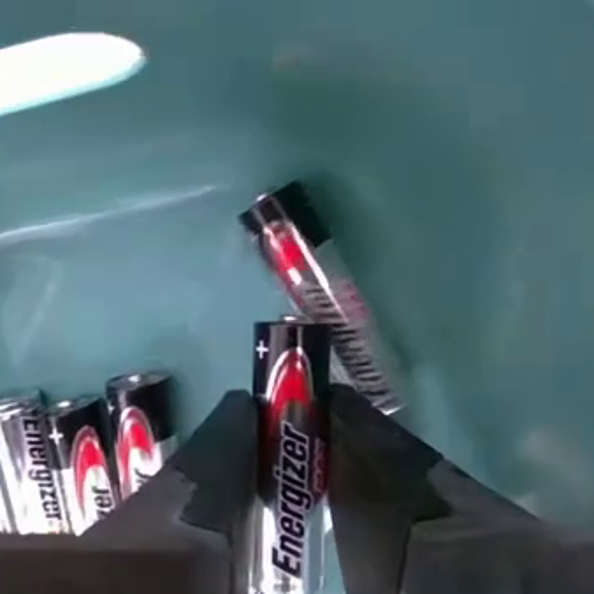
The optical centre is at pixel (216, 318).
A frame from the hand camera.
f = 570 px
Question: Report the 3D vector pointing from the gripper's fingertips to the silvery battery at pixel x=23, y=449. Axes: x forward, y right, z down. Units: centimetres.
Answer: (1.1, -5.3, 0.9)

